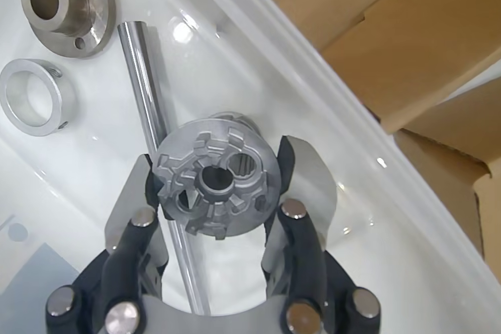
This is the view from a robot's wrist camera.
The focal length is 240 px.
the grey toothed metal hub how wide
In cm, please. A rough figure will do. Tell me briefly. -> 5 cm
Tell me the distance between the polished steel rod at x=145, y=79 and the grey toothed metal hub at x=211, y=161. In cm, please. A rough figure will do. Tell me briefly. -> Approximately 7 cm.
